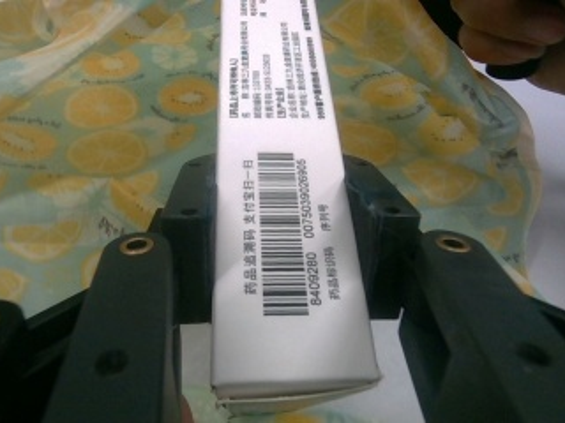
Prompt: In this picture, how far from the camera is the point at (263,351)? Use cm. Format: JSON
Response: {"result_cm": 8.0}

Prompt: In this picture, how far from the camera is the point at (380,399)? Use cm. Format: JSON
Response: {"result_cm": 17.3}

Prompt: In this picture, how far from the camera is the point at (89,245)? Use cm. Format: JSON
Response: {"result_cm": 19.0}

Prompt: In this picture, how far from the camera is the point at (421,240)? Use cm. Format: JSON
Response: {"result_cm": 8.0}

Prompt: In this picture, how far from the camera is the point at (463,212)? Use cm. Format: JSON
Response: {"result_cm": 24.1}

